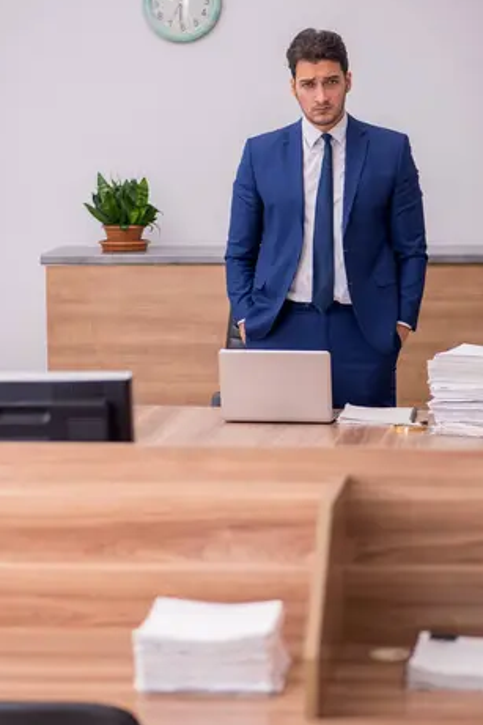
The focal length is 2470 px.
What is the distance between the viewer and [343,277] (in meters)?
7.57

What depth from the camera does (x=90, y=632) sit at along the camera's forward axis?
4.03m

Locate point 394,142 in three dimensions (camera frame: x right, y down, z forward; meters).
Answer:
(0.47, -0.68, 7.66)

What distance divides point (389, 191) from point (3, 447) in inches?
136

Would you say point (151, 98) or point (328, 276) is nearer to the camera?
point (328, 276)

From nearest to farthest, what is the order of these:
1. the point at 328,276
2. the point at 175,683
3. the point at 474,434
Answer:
the point at 175,683, the point at 474,434, the point at 328,276

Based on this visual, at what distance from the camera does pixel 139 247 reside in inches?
409

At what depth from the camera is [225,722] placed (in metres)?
3.40

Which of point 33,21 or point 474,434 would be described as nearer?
point 474,434

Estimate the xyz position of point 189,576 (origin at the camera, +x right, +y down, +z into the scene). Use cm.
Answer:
(-9, 35, 405)

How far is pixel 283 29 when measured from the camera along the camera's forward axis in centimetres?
1088

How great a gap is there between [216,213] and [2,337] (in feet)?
3.91

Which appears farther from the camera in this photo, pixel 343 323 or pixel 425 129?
pixel 425 129

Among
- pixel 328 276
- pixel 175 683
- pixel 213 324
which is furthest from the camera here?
pixel 213 324

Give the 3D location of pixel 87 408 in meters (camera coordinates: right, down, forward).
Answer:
(-0.30, 0.09, 4.88)

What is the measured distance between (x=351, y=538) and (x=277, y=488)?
0.16m

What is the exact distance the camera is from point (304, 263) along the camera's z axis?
7.56 metres

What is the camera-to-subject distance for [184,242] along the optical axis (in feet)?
36.5

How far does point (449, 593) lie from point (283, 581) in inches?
10.8

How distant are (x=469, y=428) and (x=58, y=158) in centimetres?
535

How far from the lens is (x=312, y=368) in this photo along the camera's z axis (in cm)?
613

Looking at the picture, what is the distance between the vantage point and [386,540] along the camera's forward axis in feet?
13.4

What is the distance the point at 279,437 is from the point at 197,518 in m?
1.86
